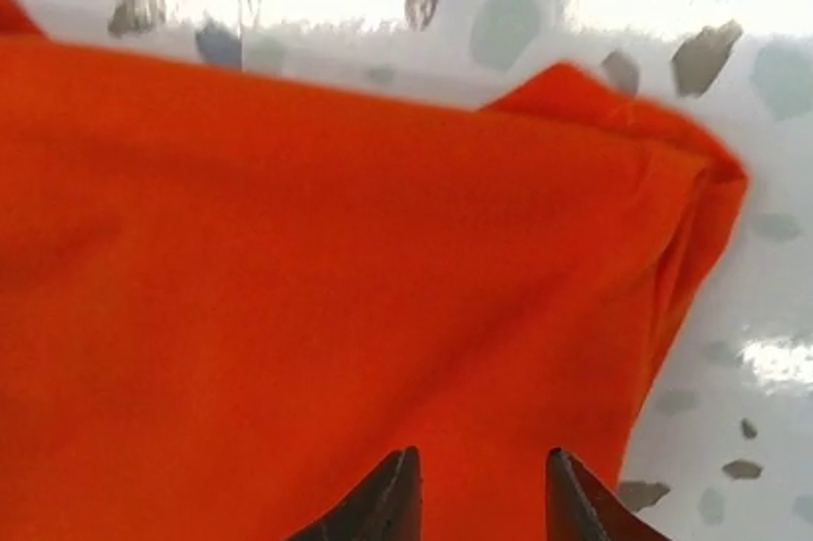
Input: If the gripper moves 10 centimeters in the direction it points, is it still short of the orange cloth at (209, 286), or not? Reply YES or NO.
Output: NO.
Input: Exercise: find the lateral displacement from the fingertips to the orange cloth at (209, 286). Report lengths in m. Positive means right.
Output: -0.073
